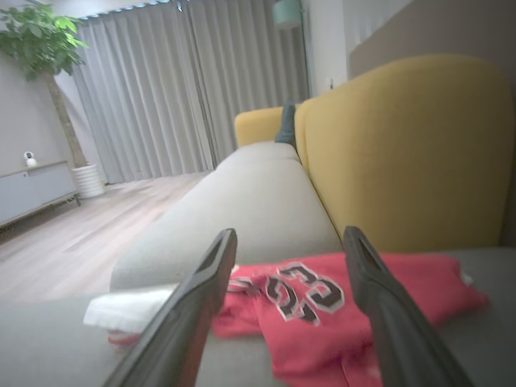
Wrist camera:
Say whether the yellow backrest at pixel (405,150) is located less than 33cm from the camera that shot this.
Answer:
No.
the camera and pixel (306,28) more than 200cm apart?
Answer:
Yes.
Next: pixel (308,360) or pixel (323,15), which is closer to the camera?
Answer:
Pixel (308,360).
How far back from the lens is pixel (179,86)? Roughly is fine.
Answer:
367cm.
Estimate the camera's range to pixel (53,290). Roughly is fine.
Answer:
128cm.
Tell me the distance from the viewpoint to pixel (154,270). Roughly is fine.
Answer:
61cm.
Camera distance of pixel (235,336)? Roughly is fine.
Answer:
29cm.
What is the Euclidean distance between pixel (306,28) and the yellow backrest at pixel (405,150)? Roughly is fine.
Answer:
334cm.
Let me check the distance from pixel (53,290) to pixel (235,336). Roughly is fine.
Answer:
140cm.
